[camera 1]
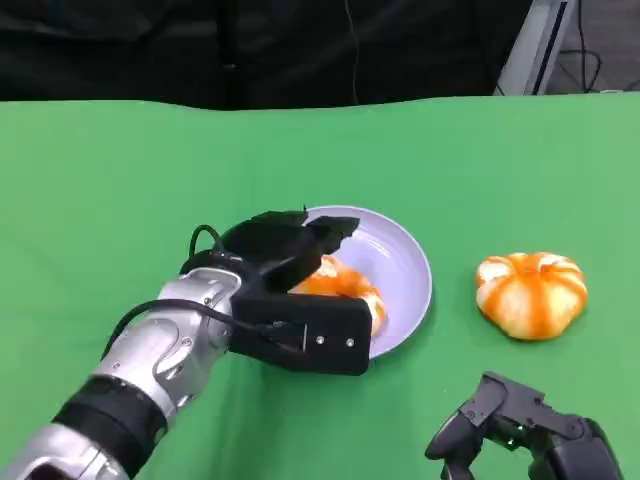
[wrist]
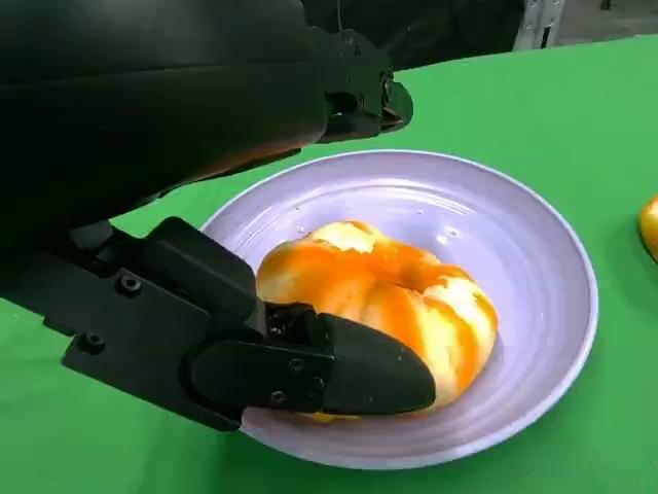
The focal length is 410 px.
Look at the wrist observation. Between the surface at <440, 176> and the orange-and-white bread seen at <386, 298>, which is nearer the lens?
the orange-and-white bread seen at <386, 298>

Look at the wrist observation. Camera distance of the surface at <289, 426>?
14.5 centimetres

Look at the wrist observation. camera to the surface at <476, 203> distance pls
22.8 centimetres

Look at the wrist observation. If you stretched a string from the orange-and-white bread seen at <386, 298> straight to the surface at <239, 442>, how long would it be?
8.3 centimetres

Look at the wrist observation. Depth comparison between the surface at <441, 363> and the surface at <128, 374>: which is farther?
the surface at <441, 363>

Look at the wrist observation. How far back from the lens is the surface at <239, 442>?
16.2 centimetres

